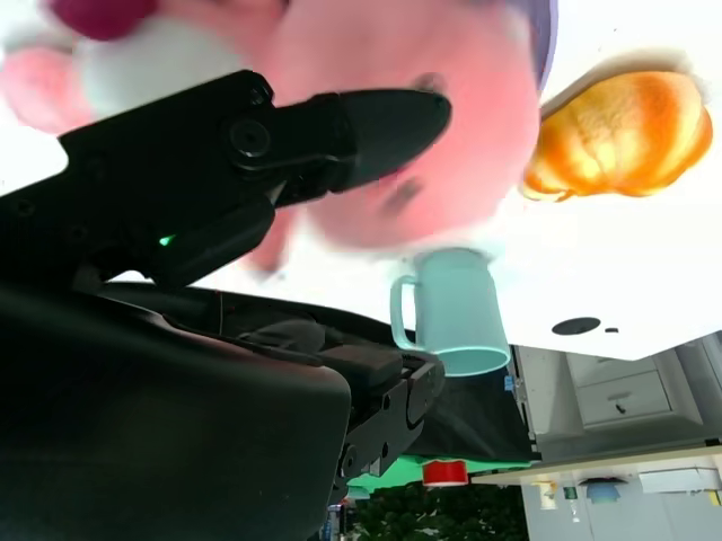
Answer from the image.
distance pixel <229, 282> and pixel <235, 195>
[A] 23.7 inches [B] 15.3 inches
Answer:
[B] 15.3 inches
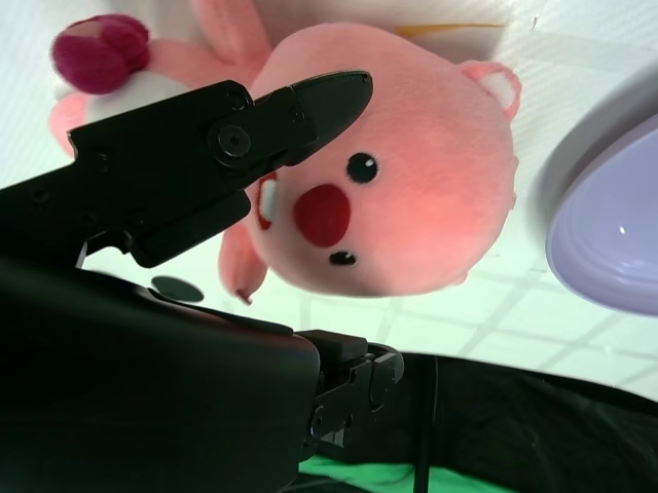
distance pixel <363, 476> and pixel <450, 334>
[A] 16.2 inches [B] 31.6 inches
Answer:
[A] 16.2 inches
